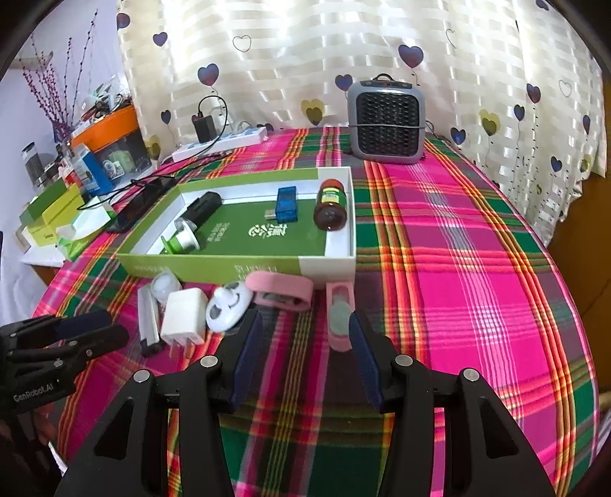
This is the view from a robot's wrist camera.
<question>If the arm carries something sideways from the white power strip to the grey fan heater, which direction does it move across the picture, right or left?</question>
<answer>Right.</answer>
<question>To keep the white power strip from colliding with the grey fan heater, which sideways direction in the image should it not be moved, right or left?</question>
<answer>Right.</answer>
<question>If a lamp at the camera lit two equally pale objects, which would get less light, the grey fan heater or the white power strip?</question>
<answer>The white power strip.</answer>
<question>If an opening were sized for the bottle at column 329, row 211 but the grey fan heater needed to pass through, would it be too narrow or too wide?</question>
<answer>Too narrow.</answer>
